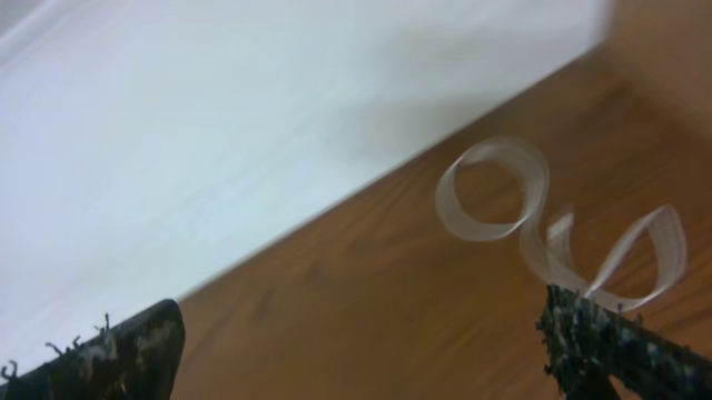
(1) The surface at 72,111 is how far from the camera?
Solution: About 11.7 in.
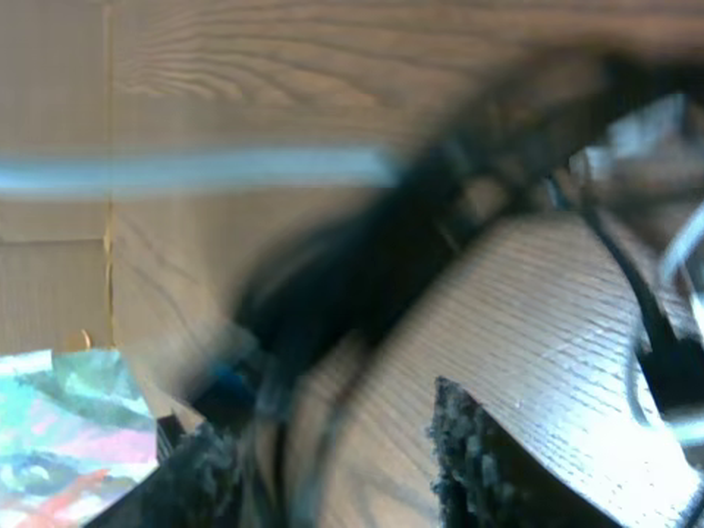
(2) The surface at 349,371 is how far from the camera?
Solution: About 11.3 in.
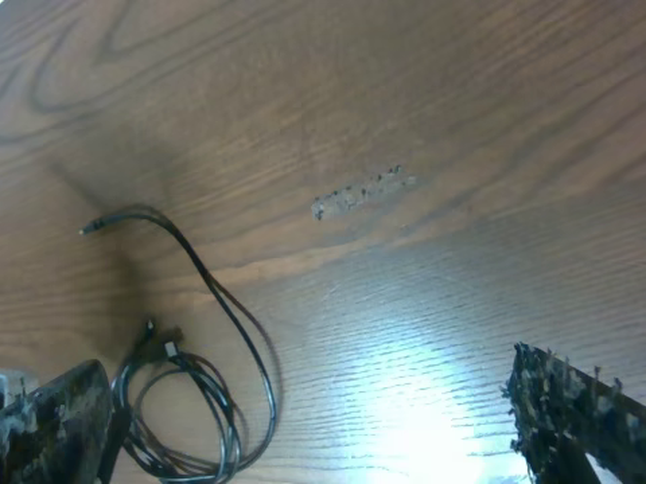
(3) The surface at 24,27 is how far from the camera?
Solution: About 16.2 in.
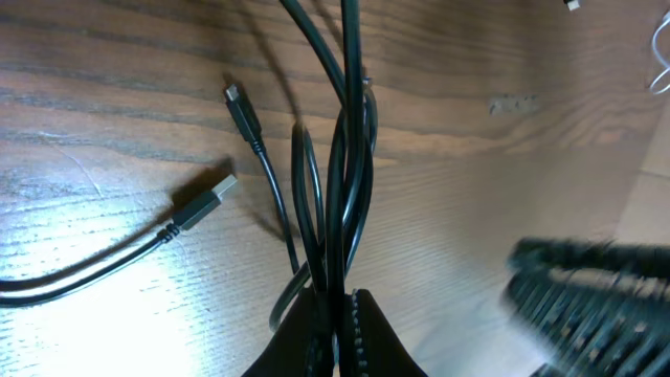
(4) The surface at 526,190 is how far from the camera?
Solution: About 14.7 in.
